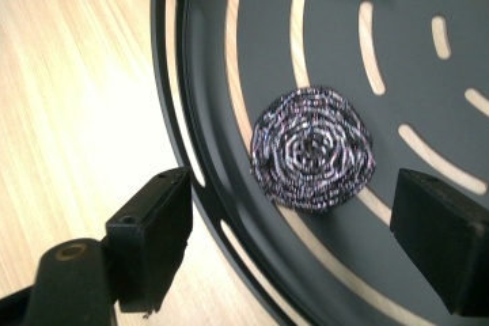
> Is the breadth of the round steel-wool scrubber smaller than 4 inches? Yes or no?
Yes
